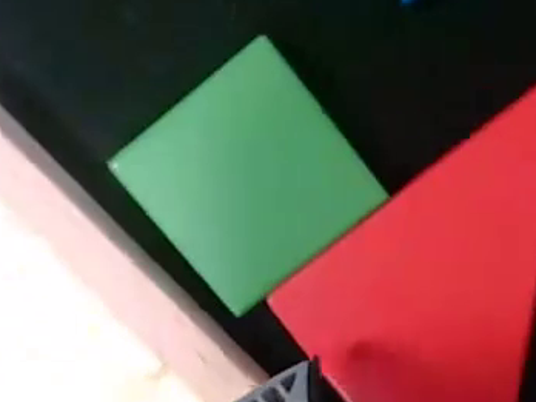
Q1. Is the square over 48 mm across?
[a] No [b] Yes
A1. a

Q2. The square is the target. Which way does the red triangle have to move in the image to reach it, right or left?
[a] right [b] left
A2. b

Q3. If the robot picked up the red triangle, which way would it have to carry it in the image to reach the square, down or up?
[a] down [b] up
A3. b

